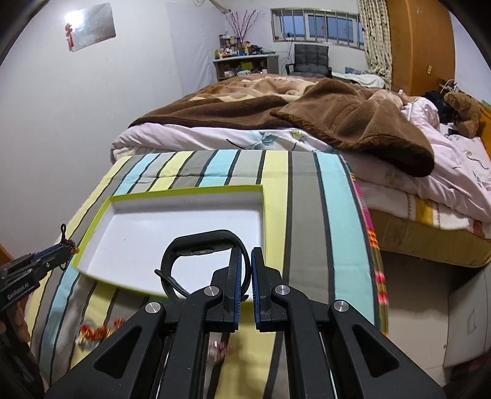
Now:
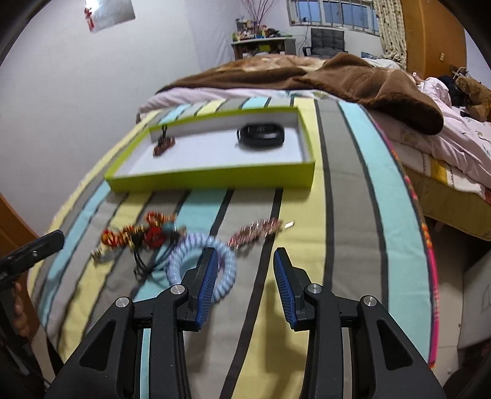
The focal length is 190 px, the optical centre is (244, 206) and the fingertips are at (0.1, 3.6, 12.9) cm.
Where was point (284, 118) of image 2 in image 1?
[247, 197]
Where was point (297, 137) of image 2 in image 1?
[259, 222]
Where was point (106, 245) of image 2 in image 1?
[86, 337]
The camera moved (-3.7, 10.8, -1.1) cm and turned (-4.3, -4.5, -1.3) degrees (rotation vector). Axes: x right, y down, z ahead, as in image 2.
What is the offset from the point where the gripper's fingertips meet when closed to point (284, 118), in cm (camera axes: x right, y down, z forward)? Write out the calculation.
In image 1: (247, 197)
Lens distortion: too large to triangulate
Depth by eye ≈ 27.0 cm
Right of the camera ≈ 6.4 cm
Down from the camera ≈ -13.9 cm
Offset = (right, down, depth) − fingertips = (6.4, -13.9, 27.0) − (0.1, 3.6, 12.9) = (6.3, -17.5, 14.1) cm
Would the fingertips close on that exact spot? no
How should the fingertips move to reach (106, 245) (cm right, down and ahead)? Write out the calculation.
In image 1: (86, 337)
Lens distortion: too large to triangulate
Depth by eye ≈ 16.9 cm
Right of the camera ≈ -15.6 cm
Down from the camera ≈ 4.4 cm
Offset = (right, down, depth) − fingertips = (-15.6, 4.4, 16.9) − (0.1, 3.6, 12.9) = (-15.7, 0.8, 4.0) cm
Would the fingertips close on that exact spot? no
